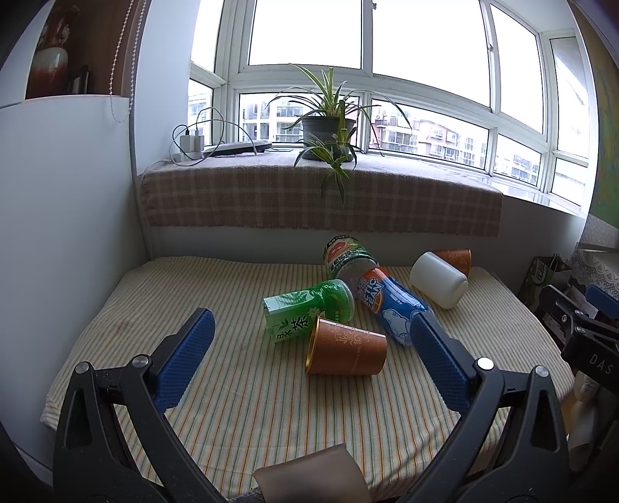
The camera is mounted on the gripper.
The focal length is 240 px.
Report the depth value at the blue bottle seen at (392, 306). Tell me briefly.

It's roughly 307 millimeters from the lens.

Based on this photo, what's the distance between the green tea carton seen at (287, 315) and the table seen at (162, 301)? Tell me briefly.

Somewhere around 239 millimeters.

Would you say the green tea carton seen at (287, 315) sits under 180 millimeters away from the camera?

Nope.

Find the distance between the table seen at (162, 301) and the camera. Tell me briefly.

It's roughly 351 millimeters from the lens.

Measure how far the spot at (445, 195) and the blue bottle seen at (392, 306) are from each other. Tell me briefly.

Approximately 338 millimeters.

